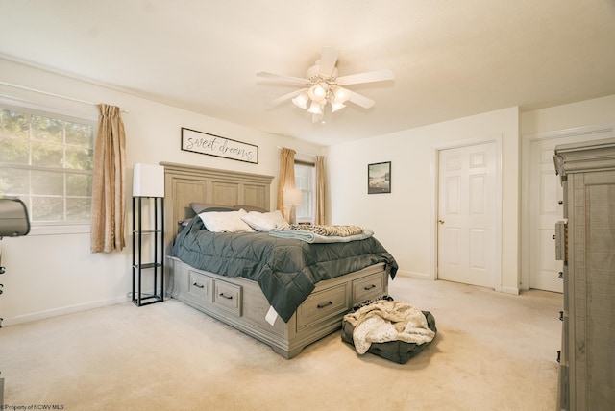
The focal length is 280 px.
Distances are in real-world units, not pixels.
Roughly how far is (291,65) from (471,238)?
11.2 feet

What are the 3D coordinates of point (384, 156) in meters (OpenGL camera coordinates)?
(1.36, 0.87, -4.85)

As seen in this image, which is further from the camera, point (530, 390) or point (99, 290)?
point (99, 290)

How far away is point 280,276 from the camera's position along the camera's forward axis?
1.99 meters

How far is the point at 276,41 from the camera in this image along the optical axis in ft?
7.16

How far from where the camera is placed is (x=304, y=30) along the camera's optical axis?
6.67 feet

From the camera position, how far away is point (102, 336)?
225 centimetres

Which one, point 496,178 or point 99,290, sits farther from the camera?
point 496,178

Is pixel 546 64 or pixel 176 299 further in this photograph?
pixel 176 299

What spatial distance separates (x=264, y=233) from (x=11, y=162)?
2.40 meters

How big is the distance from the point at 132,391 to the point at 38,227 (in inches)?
81.1

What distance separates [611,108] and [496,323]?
2877 millimetres

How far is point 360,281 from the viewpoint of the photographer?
2.66 meters

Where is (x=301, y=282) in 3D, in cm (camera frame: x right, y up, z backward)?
(-4, -55, -196)

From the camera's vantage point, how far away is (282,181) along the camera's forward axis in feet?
15.8

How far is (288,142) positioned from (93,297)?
3605 mm

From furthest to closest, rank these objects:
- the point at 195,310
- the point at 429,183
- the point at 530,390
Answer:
the point at 429,183, the point at 195,310, the point at 530,390

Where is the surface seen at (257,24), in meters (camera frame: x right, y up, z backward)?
(-0.36, 1.31, -1.99)

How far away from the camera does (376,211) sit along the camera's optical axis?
16.3 feet

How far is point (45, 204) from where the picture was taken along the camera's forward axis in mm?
2719

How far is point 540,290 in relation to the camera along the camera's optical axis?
3.69 metres

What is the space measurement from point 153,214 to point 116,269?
71 centimetres

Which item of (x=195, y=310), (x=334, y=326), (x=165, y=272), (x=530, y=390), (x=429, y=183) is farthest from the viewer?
(x=429, y=183)
